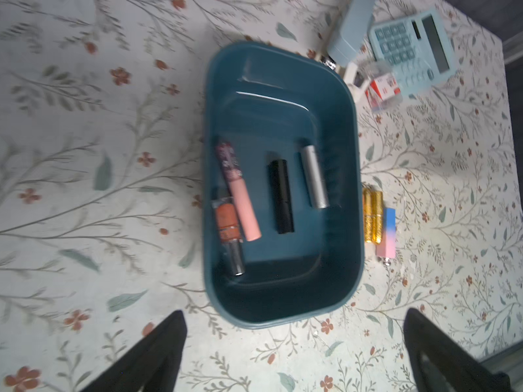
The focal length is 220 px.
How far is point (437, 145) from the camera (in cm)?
42.7
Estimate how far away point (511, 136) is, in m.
0.564
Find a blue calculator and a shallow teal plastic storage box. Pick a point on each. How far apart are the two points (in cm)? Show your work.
Blue calculator: at (409, 41), depth ≈ 38.4 cm
Shallow teal plastic storage box: at (278, 102), depth ≈ 28.1 cm
Difference across the image ≈ 26.4 cm
Depth difference = 38.4 - 28.1 = 10.3 cm
Total distance = sqrt(difference across the image^2 + depth difference^2) = sqrt(26.4^2 + 10.3^2) = 28.3 cm
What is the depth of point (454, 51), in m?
0.488
